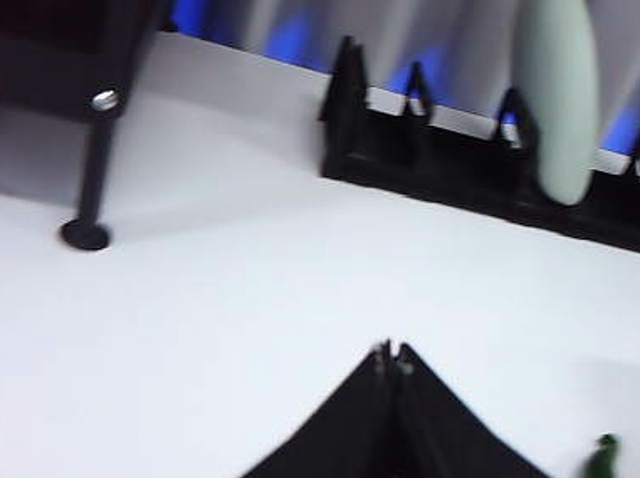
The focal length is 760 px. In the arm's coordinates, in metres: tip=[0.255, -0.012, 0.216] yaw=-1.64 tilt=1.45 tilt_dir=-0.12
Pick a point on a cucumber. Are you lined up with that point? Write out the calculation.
Cucumber: pixel (607, 475)
Where the gripper would land if lowered straight down: below the picture
Offset right in the picture ≈ 0.178 m
Offset up in the picture ≈ 0.185 m
Picture right, in the arm's axes = (cos(yaw), sin(yaw)) = (cos(-1.64), sin(-1.64)) = (-0.069, -0.998)
Picture up, in the arm's axes = (-sin(yaw), cos(yaw)) = (0.998, -0.069)
Move = offset right × picture right + offset up × picture up = 0.178 × (-0.069, -0.998) + 0.185 × (0.998, -0.069) = (0.172, -0.190) m
Goal = tip + move = (0.255, -0.012) + (0.172, -0.190) = (0.427, -0.202) m
Distance to move = √(0.172² + (-0.190)²) = 0.256 m
Lined up (within 0.02 m)? 0.256 ≥ 0.02, so no
